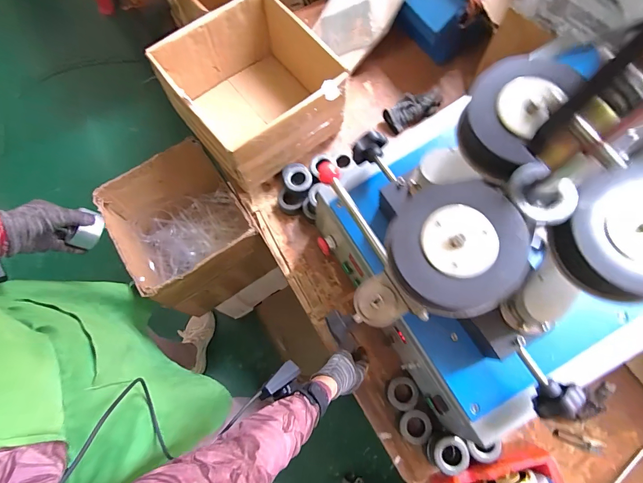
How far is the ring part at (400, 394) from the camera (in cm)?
67.3
